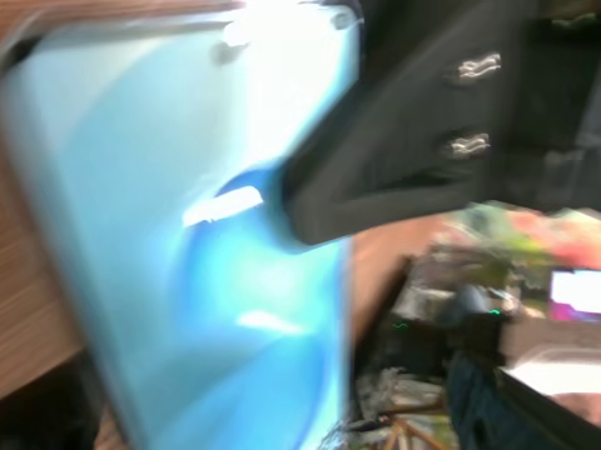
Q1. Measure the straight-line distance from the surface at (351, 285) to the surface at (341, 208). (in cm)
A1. Estimated: 35.5 centimetres.

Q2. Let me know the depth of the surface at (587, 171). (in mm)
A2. About 119 millimetres.

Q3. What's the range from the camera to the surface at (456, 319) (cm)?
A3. It's roughly 49.9 centimetres from the lens.

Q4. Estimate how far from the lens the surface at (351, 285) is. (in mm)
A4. The camera is 438 millimetres from the surface at (351, 285).

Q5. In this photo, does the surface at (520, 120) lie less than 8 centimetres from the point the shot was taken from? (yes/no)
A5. no

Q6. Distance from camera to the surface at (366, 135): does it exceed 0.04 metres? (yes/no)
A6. yes

